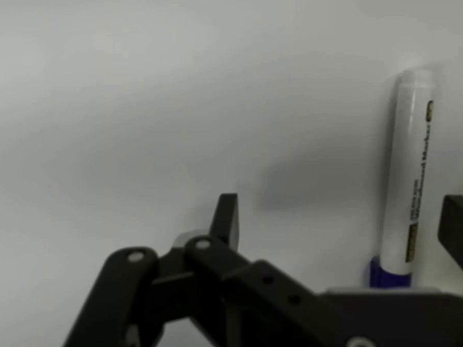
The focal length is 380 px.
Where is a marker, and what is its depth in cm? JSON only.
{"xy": [391, 265], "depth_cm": 18.2}
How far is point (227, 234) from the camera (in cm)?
12.5
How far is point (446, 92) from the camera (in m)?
0.174
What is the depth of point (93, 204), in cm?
17.8
